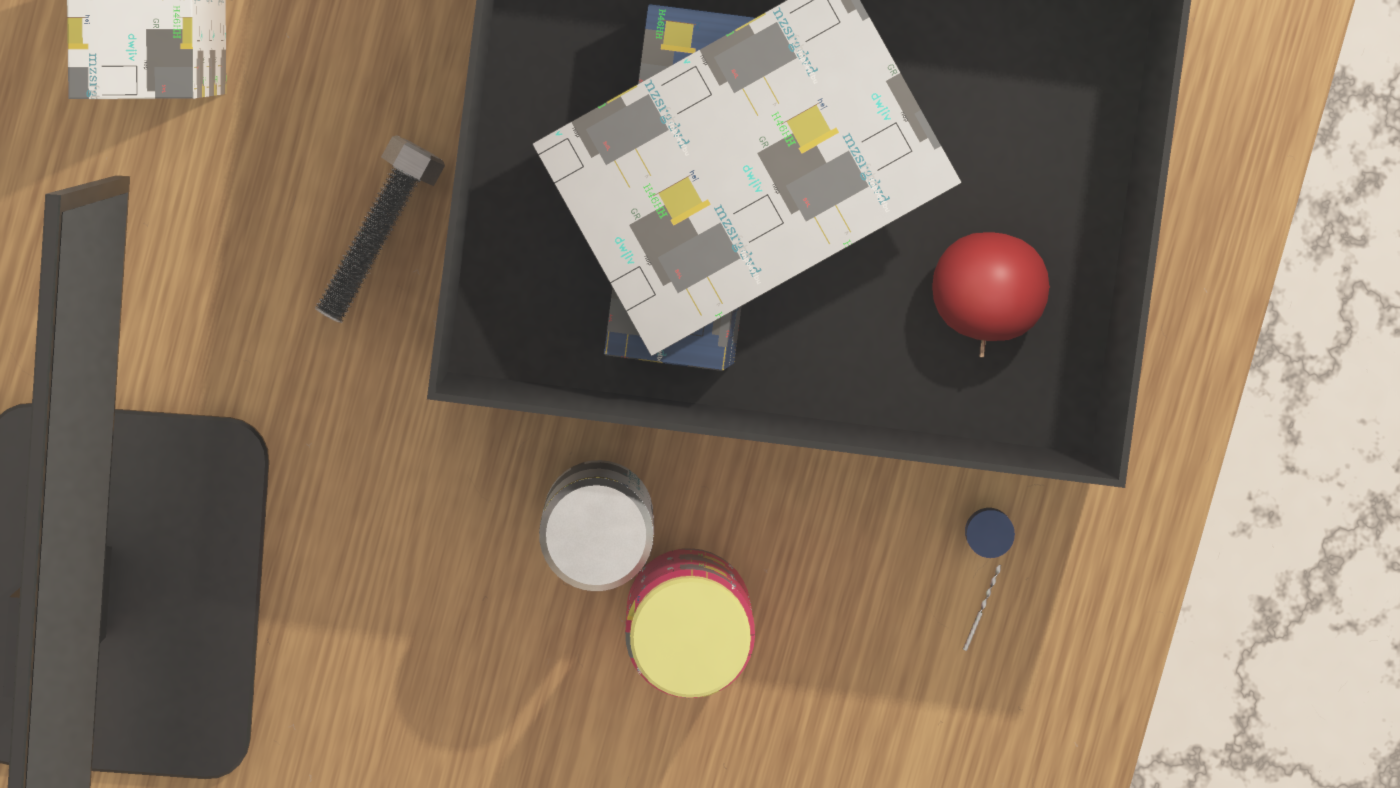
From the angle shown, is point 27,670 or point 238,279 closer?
point 27,670

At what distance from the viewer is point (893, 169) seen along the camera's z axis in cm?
271.6

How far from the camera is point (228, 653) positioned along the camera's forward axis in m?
2.829

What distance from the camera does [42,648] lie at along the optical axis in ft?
7.978

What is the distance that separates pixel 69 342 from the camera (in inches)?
96.52

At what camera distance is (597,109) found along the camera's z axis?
272.0 centimetres

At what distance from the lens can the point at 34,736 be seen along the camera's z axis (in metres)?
2.425

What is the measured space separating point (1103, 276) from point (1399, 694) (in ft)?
3.049

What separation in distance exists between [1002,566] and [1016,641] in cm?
4.7

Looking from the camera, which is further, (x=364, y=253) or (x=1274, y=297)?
(x=1274, y=297)

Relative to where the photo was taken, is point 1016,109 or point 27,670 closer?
point 27,670

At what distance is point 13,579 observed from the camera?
2.824 metres

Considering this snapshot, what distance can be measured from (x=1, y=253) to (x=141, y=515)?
179 mm

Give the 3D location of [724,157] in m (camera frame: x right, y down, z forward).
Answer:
(0.014, -0.137, 2.719)

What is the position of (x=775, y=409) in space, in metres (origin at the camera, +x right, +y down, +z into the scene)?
(0.046, 0.009, 2.828)

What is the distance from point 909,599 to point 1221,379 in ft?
0.757

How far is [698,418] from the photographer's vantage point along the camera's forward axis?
271.6 cm
